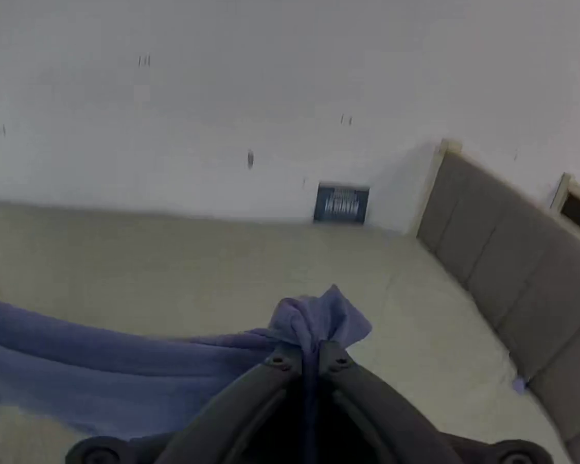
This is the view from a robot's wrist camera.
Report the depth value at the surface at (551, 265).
15.6 inches
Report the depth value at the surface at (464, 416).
13.2 inches
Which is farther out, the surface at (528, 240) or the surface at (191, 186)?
the surface at (191, 186)
